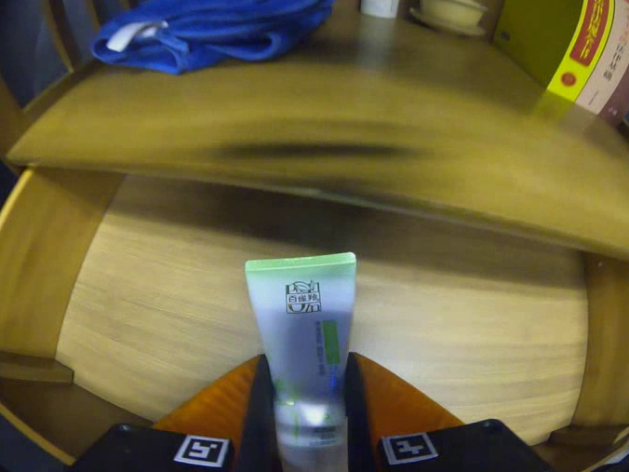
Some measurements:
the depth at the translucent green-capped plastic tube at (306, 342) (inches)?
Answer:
About 4.5in
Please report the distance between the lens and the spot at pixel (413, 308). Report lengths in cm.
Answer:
About 22.4cm
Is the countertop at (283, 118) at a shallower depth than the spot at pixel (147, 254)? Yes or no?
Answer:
Yes
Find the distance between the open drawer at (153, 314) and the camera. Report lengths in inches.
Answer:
About 8.8in
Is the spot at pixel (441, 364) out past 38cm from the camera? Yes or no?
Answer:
No
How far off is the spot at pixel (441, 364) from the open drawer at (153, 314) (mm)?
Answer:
About 242mm
